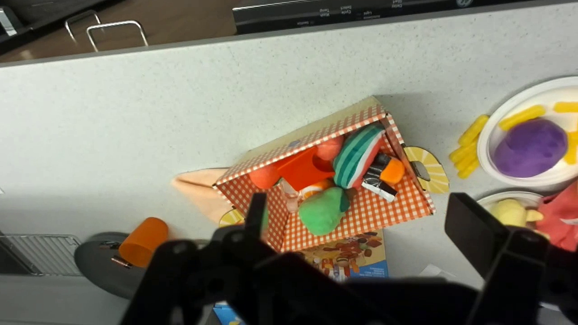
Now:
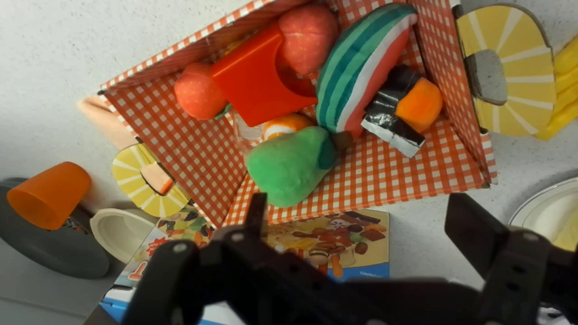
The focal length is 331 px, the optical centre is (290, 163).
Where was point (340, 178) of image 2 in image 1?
[352, 215]
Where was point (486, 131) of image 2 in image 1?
[425, 190]
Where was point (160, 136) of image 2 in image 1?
[243, 202]
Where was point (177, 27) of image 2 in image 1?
[243, 133]
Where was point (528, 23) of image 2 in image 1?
[430, 155]
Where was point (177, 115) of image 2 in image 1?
[250, 187]
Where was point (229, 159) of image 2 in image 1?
[278, 207]
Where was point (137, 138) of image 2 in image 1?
[232, 206]
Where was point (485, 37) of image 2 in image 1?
[416, 156]
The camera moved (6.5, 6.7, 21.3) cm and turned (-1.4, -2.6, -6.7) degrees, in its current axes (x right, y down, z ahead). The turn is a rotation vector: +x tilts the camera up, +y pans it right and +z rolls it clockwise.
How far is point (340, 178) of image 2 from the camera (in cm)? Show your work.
Match in image 1: (352, 215)
Lens distortion: small
Without the rotation = (352, 215) rotated by (1.4, 2.6, 6.7) degrees = (361, 215)
Shift in y = 215 - 178 = 37 px
Pixels from centre = 215 - 163 = 52 px
Depth = (focal length * move down - pixels from centre * move ahead) / shift = (331 * 6.7 - 52 * 21.3) / 37 = (2217.7 - 1107.6) / 37 = 1110.1 / 37 = 30.0 cm
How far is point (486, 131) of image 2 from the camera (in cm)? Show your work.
Match in image 1: (425, 190)
Lens distortion: small
Without the rotation = (425, 190) rotated by (1.4, 2.6, 6.7) degrees = (439, 199)
Shift in y = 199 - 131 = 68 px
Pixels from centre = 199 - 163 = 36 px
Depth = (focal length * move down - pixels from centre * move ahead) / shift = (331 * 6.7 - 36 * 21.3) / 68 = (2217.7 - 766.8) / 68 = 1450.9 / 68 = 21.3 cm
